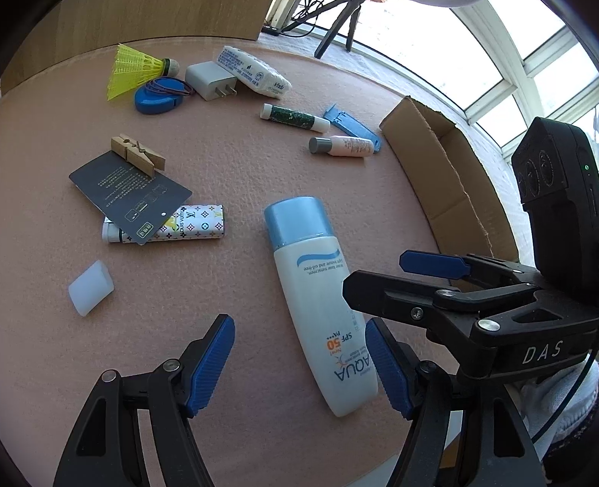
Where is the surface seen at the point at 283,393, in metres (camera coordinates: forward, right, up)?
(0.124, -0.010, -0.093)

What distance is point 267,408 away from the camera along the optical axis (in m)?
0.117

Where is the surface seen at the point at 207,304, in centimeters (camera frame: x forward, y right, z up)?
(12.8, -5.5, -3.6)

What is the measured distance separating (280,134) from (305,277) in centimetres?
14.4

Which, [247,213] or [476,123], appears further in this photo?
[476,123]

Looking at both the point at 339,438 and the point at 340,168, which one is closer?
the point at 339,438

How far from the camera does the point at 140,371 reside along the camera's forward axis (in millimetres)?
96

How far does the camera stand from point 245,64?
0.176m

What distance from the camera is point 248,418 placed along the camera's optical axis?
0.359 ft

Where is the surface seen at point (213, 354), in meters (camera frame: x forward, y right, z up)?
(0.086, -0.036, -0.046)

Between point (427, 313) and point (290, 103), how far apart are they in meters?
0.250

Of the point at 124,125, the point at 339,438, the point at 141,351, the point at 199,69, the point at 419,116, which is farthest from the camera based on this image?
the point at 419,116

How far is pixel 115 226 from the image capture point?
110 mm

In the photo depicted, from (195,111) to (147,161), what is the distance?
0.086 meters

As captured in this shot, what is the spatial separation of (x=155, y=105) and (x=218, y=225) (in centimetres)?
13.7

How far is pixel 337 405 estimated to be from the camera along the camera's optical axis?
0.118 meters

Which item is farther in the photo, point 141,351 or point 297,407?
point 297,407

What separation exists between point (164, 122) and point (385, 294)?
0.695 ft

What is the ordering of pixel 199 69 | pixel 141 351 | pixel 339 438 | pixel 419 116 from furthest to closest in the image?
pixel 419 116 → pixel 199 69 → pixel 339 438 → pixel 141 351

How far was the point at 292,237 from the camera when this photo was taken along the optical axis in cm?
13.9

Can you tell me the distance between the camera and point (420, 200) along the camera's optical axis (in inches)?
9.95

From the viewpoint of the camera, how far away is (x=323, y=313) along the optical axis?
0.127 meters

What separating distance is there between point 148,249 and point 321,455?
0.595ft
